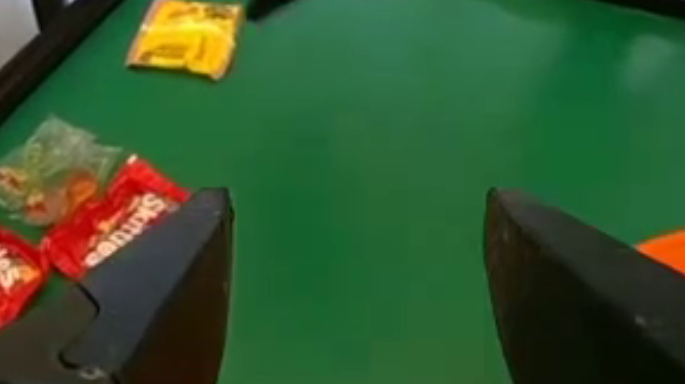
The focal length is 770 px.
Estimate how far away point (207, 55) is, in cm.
54.4
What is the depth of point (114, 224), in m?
0.432
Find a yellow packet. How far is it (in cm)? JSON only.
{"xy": [186, 39], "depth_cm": 55.6}
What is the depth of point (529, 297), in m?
0.088
